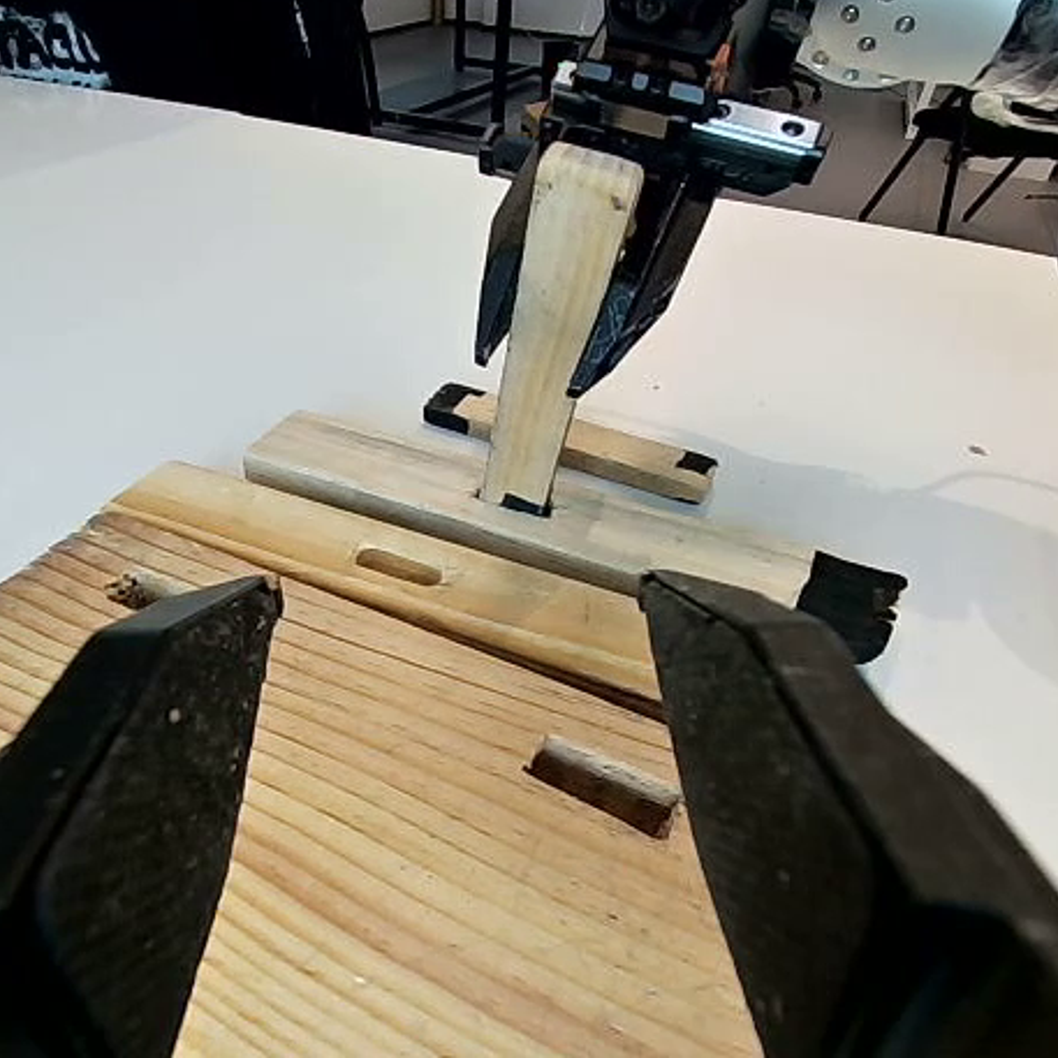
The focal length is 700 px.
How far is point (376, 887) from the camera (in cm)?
15.1
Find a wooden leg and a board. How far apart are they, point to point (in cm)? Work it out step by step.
Wooden leg: pixel (586, 190), depth ≈ 18.3 cm
Board: pixel (427, 901), depth ≈ 15.0 cm
Gap across the image ≈ 17.4 cm
Depth gap = 18.3 − 15.0 = 3.3 cm
Distance = √(gap across the image² + depth gap²) = √(17.4² + 3.3²) = 17.7 cm
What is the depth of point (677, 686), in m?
0.087
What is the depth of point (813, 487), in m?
0.295
